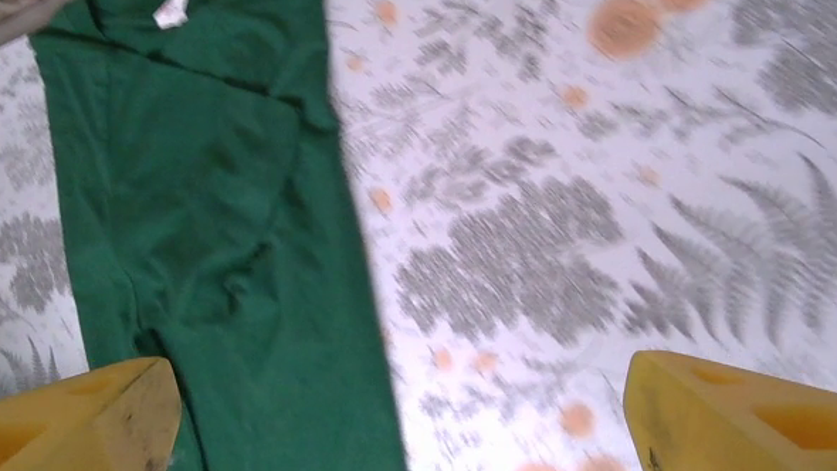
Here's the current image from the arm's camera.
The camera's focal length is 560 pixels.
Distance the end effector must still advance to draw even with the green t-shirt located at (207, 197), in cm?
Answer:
Approx. 30 cm.
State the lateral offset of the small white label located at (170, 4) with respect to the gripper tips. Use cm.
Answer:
About 18 cm to the left.
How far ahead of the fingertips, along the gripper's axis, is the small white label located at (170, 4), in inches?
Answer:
It's 15 in.
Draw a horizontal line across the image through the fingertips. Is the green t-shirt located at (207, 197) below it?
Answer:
No.
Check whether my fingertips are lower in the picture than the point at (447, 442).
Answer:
No.
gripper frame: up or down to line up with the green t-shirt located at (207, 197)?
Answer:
To aim directly at the green t-shirt located at (207, 197), the end effector must shift, in its own frame, down.
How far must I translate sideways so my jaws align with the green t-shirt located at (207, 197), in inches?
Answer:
Roughly 6 in to the left for the green t-shirt located at (207, 197).
